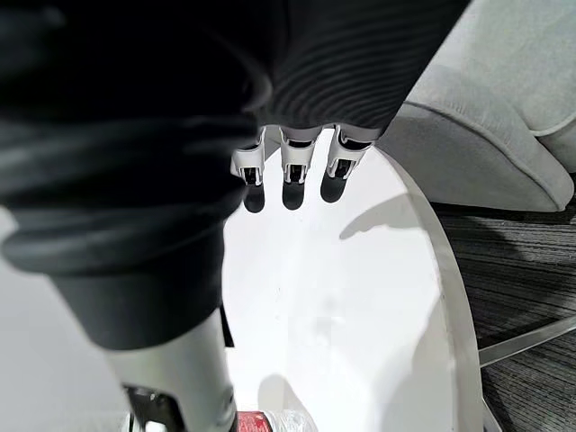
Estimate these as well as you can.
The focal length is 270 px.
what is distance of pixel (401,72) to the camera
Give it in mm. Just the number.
63

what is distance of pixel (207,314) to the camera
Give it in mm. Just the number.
62

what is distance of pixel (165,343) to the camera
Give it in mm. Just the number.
57

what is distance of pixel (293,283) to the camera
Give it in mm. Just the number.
307

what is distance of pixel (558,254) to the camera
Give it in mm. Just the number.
533

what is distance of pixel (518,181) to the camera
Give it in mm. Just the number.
356

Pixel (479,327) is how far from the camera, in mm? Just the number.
617

